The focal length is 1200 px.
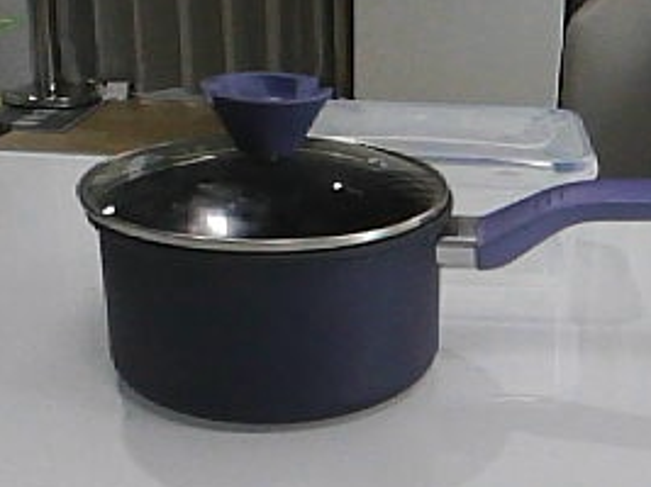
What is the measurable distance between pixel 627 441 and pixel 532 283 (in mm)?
195

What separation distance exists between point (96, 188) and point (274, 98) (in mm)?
95

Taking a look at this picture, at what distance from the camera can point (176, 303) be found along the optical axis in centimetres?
53.2

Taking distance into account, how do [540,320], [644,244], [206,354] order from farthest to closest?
[644,244] > [540,320] > [206,354]

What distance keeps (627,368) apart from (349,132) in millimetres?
225

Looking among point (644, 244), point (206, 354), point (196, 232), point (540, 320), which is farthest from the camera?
point (644, 244)

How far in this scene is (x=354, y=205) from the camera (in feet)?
1.940

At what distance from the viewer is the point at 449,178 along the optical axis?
0.669 m

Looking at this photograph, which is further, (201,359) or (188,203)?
(188,203)

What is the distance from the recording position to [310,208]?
59.1 centimetres

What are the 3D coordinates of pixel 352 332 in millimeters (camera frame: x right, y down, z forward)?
(12, 40, 538)

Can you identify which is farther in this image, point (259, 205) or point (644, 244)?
point (644, 244)

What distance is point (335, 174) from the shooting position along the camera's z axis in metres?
0.607

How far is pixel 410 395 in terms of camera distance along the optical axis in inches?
22.55

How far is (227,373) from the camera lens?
0.538 m

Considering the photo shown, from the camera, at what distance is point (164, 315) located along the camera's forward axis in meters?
0.540

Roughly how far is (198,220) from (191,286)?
7.0 centimetres

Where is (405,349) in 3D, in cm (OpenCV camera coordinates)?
(3.8, 5.0, 56.6)

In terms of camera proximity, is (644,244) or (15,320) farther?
(644,244)

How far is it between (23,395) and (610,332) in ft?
0.999

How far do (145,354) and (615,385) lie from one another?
0.228 metres

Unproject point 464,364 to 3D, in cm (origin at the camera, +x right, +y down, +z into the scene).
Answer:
(7.1, 6.2, 60.8)

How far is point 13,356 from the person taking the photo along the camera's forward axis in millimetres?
617
